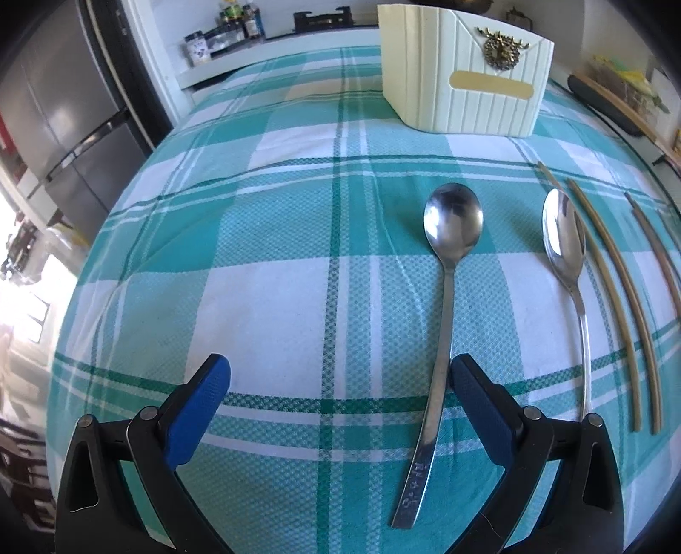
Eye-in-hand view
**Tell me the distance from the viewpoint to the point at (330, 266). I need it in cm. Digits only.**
14.2

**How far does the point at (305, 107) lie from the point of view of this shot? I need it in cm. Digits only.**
25.8

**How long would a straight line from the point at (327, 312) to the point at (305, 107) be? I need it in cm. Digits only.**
25.6

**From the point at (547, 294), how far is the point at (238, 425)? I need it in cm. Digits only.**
17.9

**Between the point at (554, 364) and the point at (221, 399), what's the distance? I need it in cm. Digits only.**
16.3

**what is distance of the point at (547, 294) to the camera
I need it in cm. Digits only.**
11.6

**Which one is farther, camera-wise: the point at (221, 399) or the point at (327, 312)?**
point at (327, 312)

